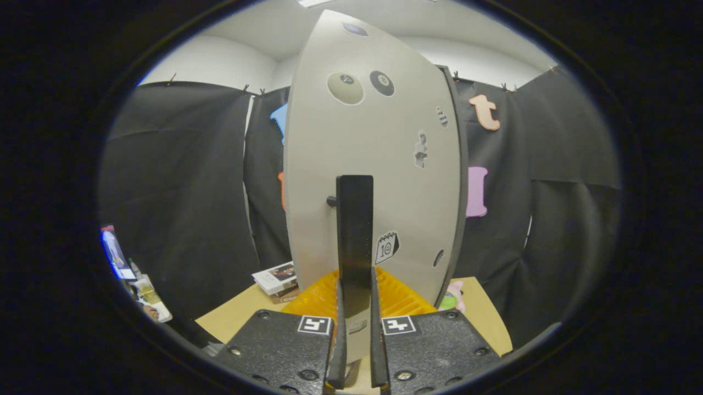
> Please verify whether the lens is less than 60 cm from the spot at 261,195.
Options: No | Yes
No
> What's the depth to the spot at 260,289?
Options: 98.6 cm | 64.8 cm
64.8 cm
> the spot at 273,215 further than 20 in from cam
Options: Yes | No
Yes
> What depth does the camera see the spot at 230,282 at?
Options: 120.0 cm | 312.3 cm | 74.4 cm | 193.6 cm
74.4 cm
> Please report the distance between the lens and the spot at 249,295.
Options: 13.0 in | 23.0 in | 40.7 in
23.0 in
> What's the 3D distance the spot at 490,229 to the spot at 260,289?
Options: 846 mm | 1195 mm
1195 mm
